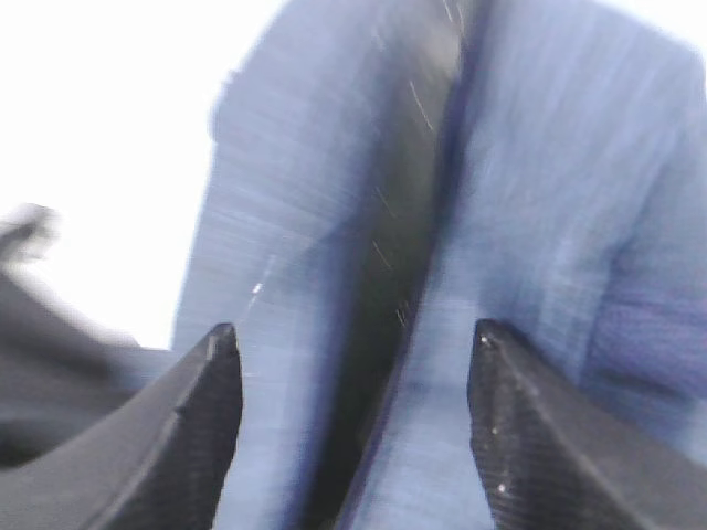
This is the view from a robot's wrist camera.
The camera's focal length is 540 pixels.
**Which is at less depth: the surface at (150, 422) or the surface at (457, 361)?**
That would be the surface at (150, 422).

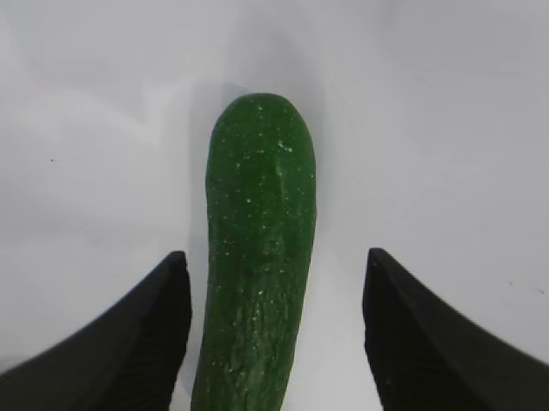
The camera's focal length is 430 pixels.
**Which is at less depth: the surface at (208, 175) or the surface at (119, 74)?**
That would be the surface at (208, 175).

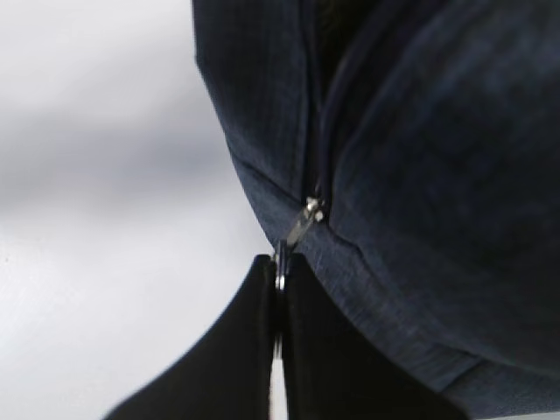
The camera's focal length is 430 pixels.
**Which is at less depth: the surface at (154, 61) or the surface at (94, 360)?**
That would be the surface at (94, 360).

